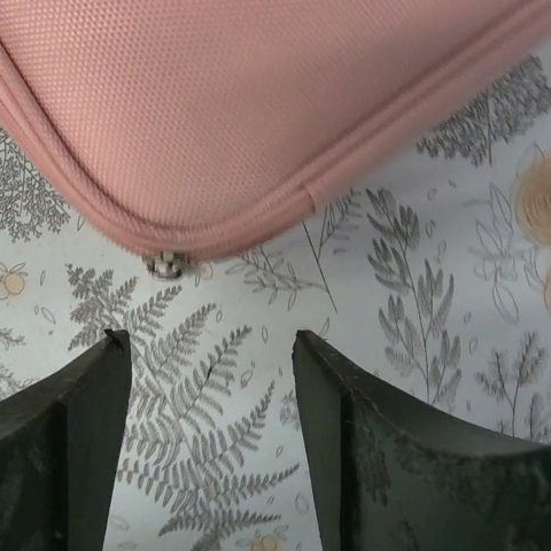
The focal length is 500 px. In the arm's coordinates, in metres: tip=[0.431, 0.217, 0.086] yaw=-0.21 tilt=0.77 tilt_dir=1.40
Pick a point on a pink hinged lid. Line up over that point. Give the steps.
Pink hinged lid: at (200, 114)
Where the gripper would land: (220, 301)
Offset right in the picture ≈ -0.001 m
Offset up in the picture ≈ 0.063 m
Picture right, in the arm's axes = (cos(yaw), sin(yaw)) = (cos(-0.21), sin(-0.21)) = (0.978, -0.208)
Picture up, in the arm's axes = (-sin(yaw), cos(yaw)) = (0.208, 0.978)
Move = offset right × picture right + offset up × picture up = -0.001 × (0.978, -0.208) + 0.063 × (0.208, 0.978) = (0.012, 0.062) m
New position = tip + move = (0.431, 0.217) + (0.012, 0.062) = (0.443, 0.279) m
Length of the move = √(0.012² + 0.062²) = 0.063 m
Lined up to begin with (within 0.02 m)? 0.063 ≥ 0.02, so no
